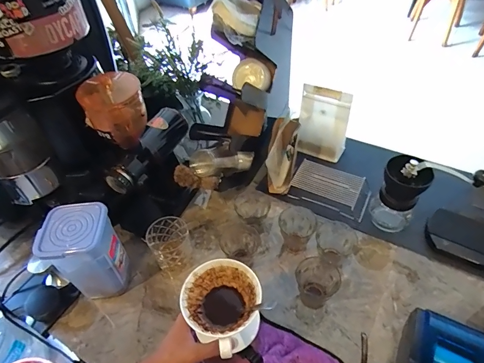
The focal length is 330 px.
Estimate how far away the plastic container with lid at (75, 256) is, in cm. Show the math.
Edge pixels: (32, 251), (126, 252)
True span: about 17.8 cm
Apparent span = sqrt((126 - 32)^2 + (252 - 251)^2) = 94 px
Depth = focal length * true span / apparent span = 330 * 17.8 / 94 = 62.5 cm
